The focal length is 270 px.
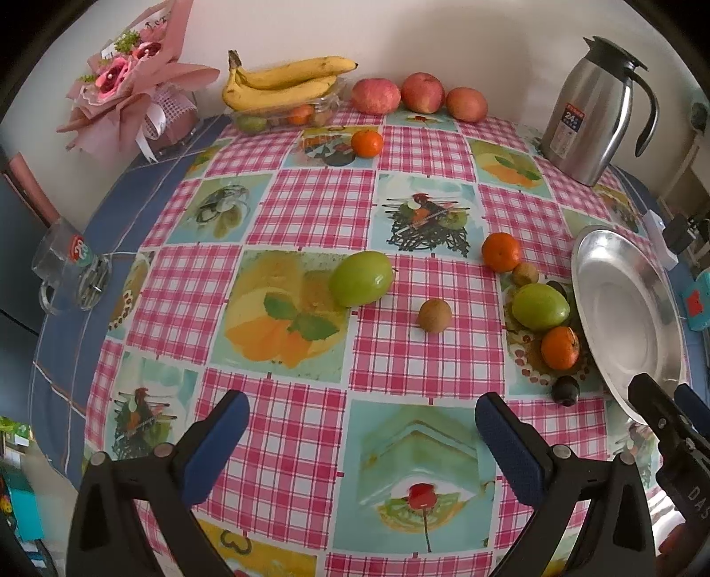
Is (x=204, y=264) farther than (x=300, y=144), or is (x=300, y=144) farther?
(x=300, y=144)

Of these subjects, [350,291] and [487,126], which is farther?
[487,126]

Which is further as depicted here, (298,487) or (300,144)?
(300,144)

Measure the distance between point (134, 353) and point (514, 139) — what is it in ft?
2.00

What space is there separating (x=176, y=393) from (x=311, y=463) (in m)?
0.13

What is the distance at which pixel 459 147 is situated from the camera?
1.011 ft

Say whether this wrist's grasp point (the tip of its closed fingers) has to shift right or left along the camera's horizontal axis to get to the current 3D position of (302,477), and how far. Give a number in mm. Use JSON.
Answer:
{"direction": "left", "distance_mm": 39}

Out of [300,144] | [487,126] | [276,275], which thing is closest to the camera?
[276,275]

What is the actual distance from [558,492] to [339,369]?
166 millimetres

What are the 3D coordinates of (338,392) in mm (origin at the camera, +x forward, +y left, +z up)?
(189, 15, -57)

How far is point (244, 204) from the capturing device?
275 millimetres

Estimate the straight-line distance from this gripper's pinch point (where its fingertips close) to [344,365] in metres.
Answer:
0.07

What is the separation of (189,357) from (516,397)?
273mm

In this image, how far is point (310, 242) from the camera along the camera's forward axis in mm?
247

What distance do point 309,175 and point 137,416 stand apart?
31.8 centimetres

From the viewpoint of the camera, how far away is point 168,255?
0.25 metres

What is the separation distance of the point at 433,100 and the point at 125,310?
52.4 centimetres

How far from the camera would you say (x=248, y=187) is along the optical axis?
28.8 cm

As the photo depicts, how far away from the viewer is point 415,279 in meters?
0.23

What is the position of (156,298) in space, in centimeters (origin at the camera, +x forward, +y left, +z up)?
(22.8, 21.3, 1.5)

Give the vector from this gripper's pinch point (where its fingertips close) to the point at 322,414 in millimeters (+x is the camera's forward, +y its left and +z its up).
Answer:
(51, 26, -38)

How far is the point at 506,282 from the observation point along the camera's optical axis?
225 mm

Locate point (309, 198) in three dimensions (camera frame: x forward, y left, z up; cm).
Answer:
(27.3, 5.4, 12.3)

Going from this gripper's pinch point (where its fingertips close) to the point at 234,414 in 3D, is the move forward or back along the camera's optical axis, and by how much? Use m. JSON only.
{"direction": "back", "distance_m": 0.041}

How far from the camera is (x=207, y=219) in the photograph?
269mm

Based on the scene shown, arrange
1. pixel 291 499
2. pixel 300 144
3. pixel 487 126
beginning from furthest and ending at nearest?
pixel 487 126
pixel 300 144
pixel 291 499

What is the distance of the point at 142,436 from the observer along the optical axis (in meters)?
0.17
